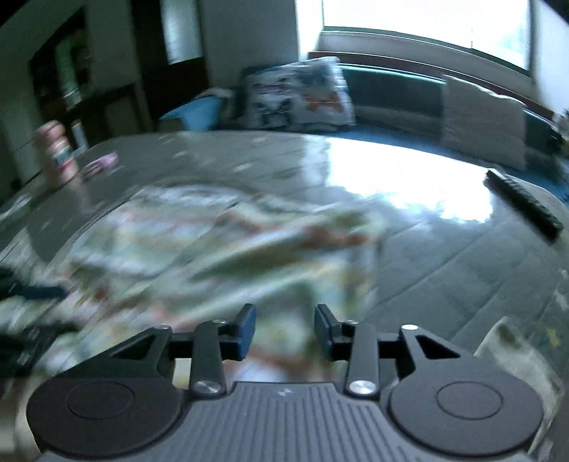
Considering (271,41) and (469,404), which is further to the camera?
(271,41)

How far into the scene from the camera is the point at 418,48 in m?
1.565

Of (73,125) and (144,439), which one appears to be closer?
(144,439)

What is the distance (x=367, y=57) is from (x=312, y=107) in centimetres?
88.2

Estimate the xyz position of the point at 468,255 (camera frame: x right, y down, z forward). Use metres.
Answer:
(0.186, 0.009, 0.218)

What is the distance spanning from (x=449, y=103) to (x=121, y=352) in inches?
69.52

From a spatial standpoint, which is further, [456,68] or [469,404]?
[456,68]

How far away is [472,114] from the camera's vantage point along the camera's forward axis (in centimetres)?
112.9

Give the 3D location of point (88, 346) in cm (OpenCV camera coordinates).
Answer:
(-15.2, 7.8, 15.2)

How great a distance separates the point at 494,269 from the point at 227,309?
25.5 centimetres

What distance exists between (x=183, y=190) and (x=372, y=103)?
5.112 ft

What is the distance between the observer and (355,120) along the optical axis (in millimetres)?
1521

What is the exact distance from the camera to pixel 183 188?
0.344 metres

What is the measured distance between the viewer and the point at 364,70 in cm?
133.7

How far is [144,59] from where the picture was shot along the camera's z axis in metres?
1.888

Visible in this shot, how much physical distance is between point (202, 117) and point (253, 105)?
31.7 cm

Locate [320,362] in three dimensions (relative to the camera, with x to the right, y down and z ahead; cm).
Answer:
(2.3, 7.2, 15.1)

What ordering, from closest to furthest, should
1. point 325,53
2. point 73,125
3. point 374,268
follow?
point 374,268 < point 325,53 < point 73,125

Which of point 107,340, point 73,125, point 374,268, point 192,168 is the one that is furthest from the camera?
point 73,125

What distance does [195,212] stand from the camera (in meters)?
0.295

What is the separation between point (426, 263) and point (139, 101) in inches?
116.69

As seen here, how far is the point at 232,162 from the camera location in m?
0.390

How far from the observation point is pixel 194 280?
0.713 feet
